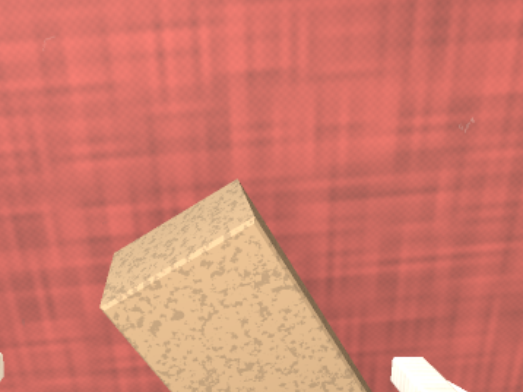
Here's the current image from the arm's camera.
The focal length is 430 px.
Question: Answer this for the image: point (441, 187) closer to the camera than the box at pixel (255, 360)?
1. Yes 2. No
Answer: 2

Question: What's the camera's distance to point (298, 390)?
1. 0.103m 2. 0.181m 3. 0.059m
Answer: 1

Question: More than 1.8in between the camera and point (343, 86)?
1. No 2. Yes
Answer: 2

